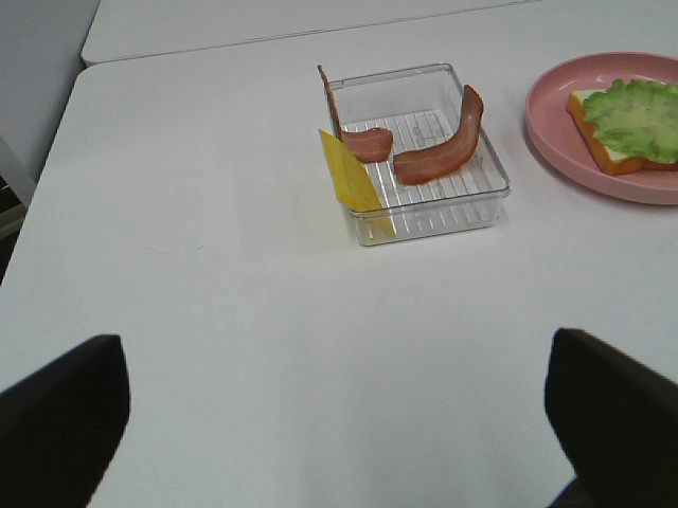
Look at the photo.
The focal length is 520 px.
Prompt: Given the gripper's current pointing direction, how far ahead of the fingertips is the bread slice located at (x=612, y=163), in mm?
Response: roughly 348 millimetres

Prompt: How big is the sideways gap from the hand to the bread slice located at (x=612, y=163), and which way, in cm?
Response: 24.7 centimetres right

